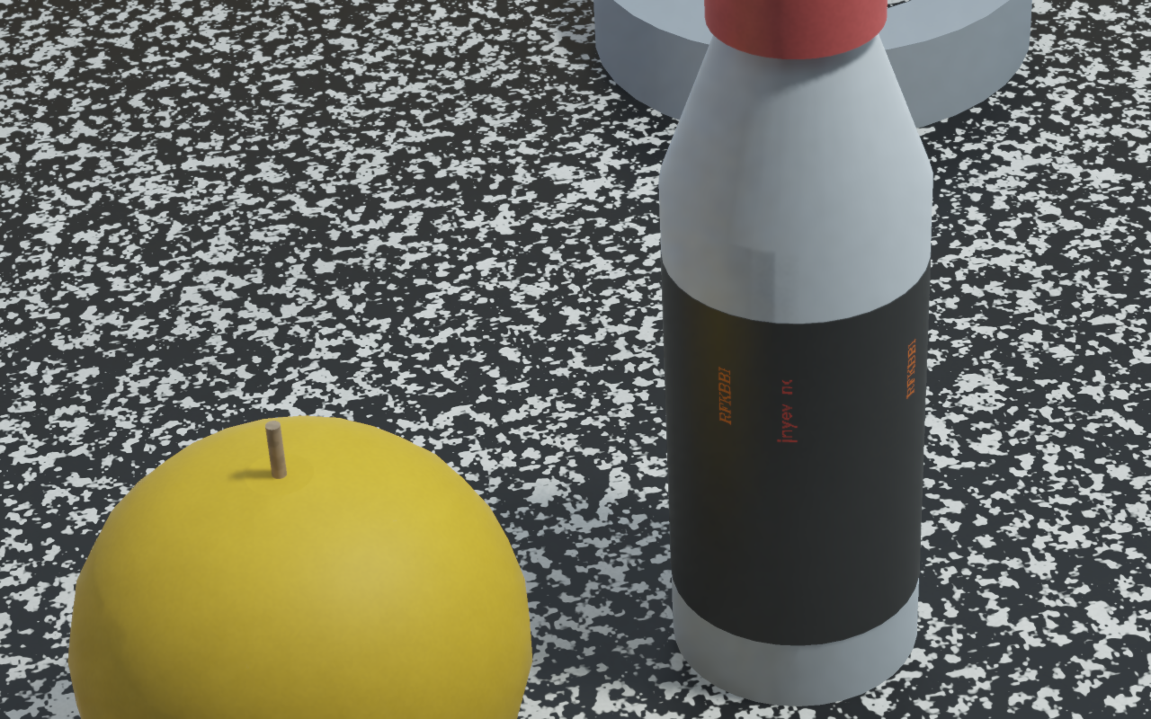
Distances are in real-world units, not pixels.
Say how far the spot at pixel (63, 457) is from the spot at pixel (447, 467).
Roughly 13.9 centimetres
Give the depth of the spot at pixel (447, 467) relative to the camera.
Roughly 47.6 centimetres
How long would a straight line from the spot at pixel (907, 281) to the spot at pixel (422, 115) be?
Roughly 25.1 centimetres
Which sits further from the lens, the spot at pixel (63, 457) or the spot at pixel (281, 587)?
The spot at pixel (63, 457)
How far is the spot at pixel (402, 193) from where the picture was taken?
Roughly 66.5 centimetres
